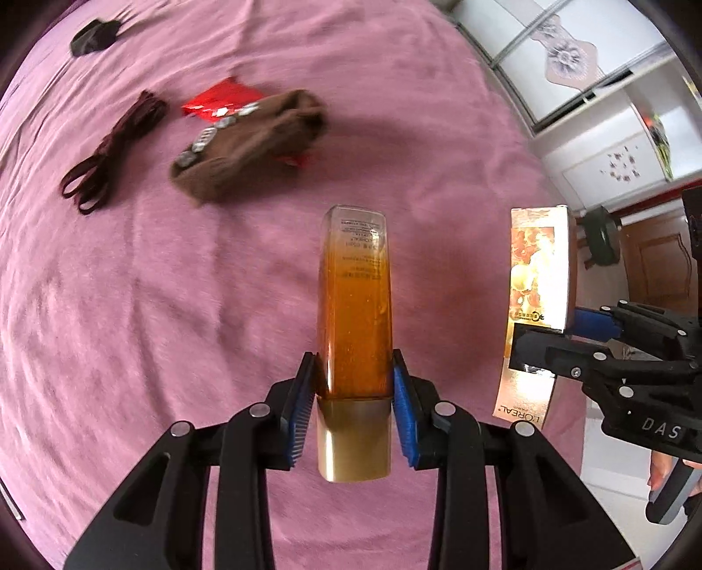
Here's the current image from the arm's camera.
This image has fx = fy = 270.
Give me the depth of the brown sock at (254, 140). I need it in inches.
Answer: 4.5 inches
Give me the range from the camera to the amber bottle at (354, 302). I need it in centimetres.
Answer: 10.6 centimetres
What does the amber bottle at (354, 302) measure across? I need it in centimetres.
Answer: 3.0 centimetres
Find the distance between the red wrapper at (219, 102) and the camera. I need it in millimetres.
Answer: 126 millimetres
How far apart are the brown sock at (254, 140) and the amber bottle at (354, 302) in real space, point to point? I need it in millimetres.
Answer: 96 millimetres
